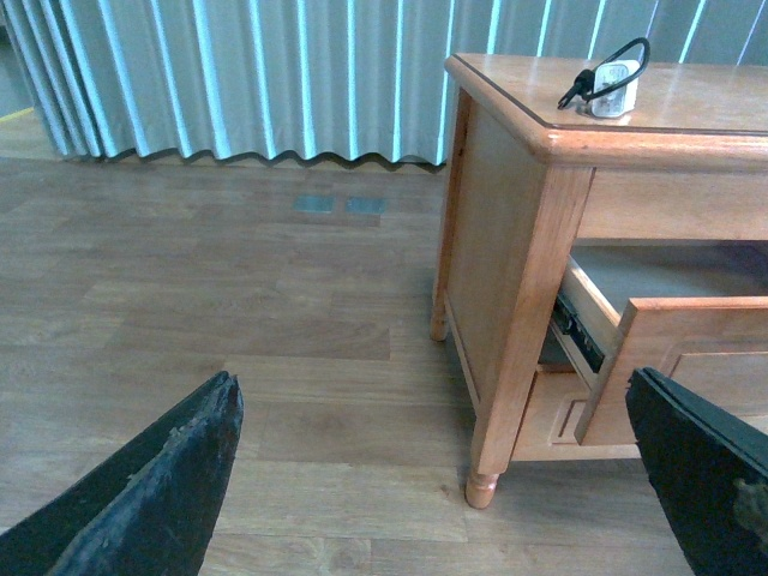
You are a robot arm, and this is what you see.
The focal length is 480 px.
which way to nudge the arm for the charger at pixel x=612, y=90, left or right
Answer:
right
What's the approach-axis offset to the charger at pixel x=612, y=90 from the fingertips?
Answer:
30.1cm
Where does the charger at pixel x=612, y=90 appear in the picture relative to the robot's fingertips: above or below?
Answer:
above
